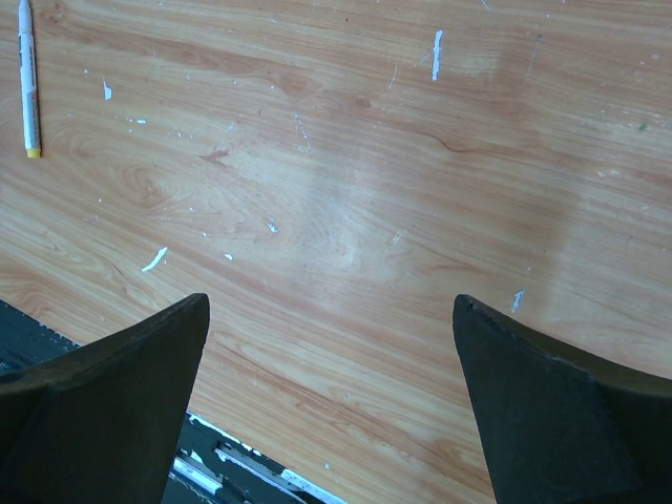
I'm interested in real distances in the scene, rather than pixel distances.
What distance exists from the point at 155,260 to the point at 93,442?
0.26 m

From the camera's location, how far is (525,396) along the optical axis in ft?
0.31

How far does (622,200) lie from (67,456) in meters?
0.24

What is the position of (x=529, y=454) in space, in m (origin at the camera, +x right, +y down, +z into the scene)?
(0.045, 0.047, 0.093)

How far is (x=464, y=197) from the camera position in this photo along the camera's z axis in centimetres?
22.8

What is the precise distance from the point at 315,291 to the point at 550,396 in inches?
7.73

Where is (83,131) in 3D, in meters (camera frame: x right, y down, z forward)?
(-0.206, -0.097, 0.333)

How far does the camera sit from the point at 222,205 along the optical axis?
290 millimetres

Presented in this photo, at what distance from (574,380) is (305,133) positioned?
0.714 ft

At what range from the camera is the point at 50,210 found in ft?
1.18

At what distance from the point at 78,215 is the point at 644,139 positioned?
1.315 feet

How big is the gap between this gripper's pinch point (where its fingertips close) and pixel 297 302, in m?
0.13

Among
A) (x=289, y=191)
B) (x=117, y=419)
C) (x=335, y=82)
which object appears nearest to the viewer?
(x=117, y=419)

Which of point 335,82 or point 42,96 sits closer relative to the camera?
point 335,82

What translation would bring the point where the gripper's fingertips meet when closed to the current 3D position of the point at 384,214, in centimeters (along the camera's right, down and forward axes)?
(3.8, -4.1, 9.8)

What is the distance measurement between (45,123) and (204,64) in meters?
0.17

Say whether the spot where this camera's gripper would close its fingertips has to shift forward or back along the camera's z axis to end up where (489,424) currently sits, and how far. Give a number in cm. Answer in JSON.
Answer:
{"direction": "back", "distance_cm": 3.4}

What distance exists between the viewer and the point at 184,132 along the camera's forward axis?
295 mm

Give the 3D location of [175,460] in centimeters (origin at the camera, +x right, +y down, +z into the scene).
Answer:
(-13.4, 17.9, 34.4)

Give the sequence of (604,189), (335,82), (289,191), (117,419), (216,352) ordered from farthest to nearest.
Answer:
(216,352), (289,191), (335,82), (604,189), (117,419)

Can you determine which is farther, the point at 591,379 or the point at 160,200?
the point at 160,200

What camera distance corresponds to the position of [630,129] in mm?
195

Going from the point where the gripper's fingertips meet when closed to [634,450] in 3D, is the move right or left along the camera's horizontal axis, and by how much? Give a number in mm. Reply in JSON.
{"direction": "right", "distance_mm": 52}

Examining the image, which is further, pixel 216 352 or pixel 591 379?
pixel 216 352

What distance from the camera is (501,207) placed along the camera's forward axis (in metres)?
0.22

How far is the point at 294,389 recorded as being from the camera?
0.29 m

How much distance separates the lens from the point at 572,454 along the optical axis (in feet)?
0.25
